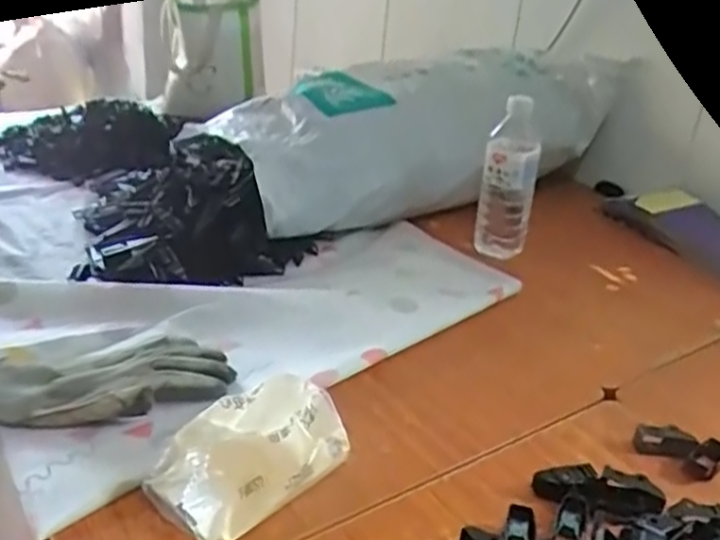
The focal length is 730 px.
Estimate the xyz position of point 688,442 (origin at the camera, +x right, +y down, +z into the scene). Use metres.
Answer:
(0.285, 0.150, 0.632)

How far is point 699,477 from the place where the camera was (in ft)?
2.00

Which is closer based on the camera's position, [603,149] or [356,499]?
[356,499]

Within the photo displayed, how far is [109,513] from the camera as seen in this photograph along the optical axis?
53.1cm

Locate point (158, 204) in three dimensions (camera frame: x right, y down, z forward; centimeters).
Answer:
(-25.3, -8.3, 91.5)

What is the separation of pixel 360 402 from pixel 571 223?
55.7cm

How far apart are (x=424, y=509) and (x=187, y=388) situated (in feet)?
0.76

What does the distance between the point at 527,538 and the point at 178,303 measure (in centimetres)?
43.7

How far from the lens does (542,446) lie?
24.67 inches

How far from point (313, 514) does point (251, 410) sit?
0.09 m

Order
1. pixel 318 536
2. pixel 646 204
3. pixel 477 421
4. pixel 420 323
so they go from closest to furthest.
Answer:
pixel 318 536, pixel 477 421, pixel 420 323, pixel 646 204

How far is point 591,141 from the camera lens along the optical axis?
3.883 feet

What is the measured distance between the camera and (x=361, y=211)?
3.233 feet

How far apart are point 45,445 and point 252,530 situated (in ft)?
0.64

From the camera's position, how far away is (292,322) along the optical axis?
745 millimetres

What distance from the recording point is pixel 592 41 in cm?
120.9

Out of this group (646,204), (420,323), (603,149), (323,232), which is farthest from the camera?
(603,149)

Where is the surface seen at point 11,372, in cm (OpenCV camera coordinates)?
(-30.8, 9.1, 64.5)

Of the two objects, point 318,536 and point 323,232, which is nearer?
point 318,536

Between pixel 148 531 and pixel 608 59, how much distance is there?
98.1 centimetres

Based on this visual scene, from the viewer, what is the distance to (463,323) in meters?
0.81

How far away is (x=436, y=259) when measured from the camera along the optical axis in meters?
0.90

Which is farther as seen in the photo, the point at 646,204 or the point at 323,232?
the point at 646,204
